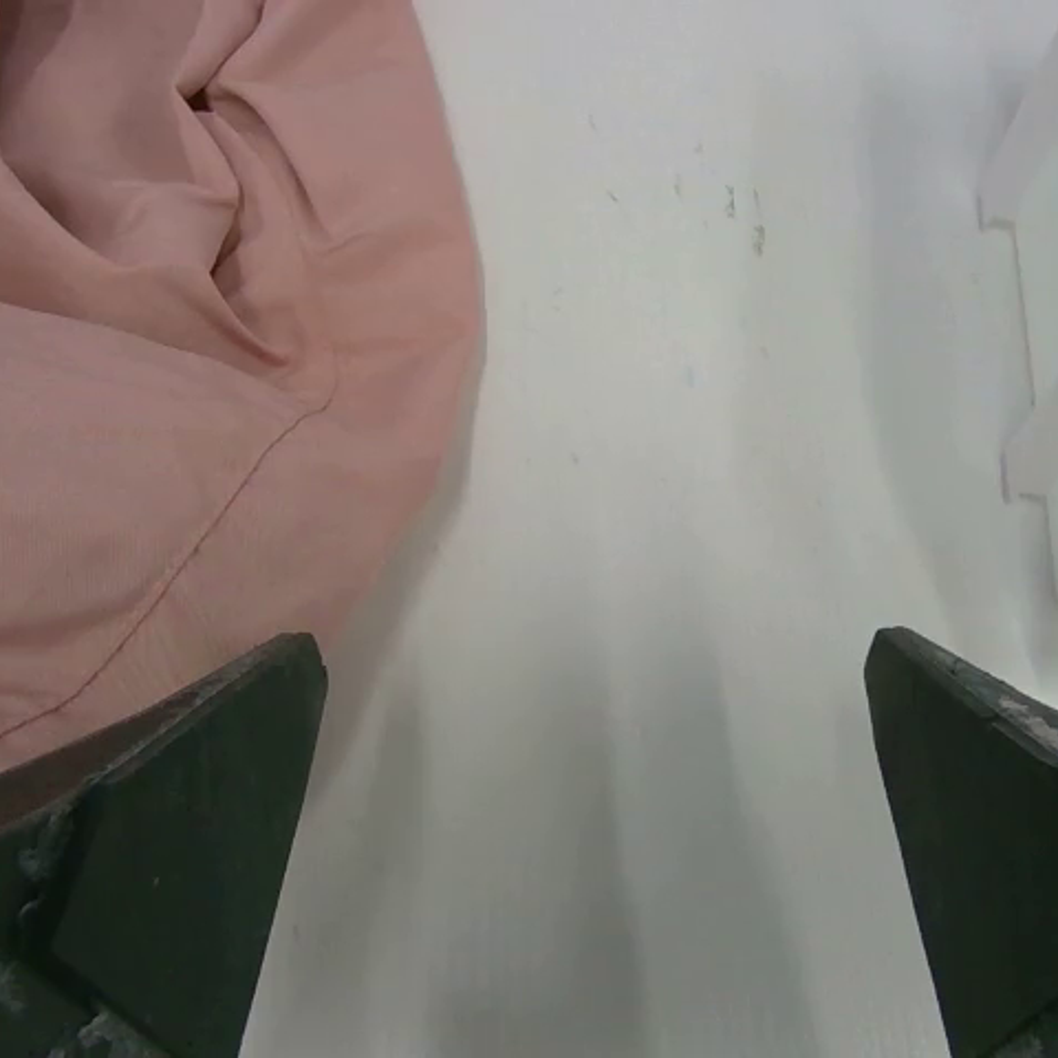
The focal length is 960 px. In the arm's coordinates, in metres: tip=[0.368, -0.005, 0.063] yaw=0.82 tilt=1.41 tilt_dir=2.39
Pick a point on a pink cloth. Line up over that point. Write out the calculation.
Pink cloth: pixel (69, 298)
Going straight down, the gripper lands at: (597, 752)
Offset right in the picture ~ -0.108 m
Offset up in the picture ~ 0.080 m
Picture right, in the arm's axes = (cos(yaw), sin(yaw)) = (cos(0.82), sin(0.82)) = (0.682, 0.731)
Picture up, in the arm's axes = (-sin(yaw), cos(yaw)) = (-0.731, 0.682)
Move = offset right * picture right + offset up * picture up = -0.108 * (0.682, 0.731) + 0.080 * (-0.731, 0.682) = (-0.132, -0.024) m
New position = tip + move = (0.368, -0.005) + (-0.132, -0.024) = (0.236, -0.029) m
Length of the move = sqrt((-0.132)**2 + (-0.024)**2) = 0.134 m
Lined up to begin with (within 0.02 m)? 0.134 >= 0.02, so no
